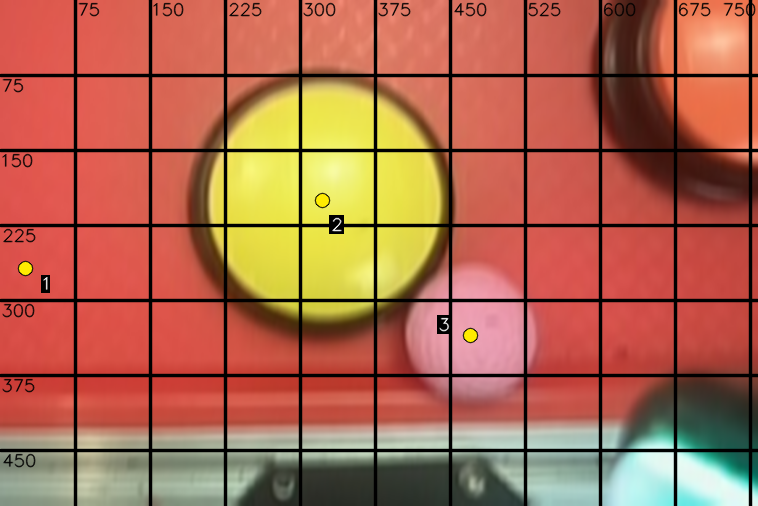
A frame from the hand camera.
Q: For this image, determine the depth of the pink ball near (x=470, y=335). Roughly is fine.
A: 27cm.
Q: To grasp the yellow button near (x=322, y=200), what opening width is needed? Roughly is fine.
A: 8cm.
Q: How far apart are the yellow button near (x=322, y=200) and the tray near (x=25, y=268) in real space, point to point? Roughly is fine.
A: 11cm.
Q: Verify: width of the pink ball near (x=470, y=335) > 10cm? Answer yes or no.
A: No.
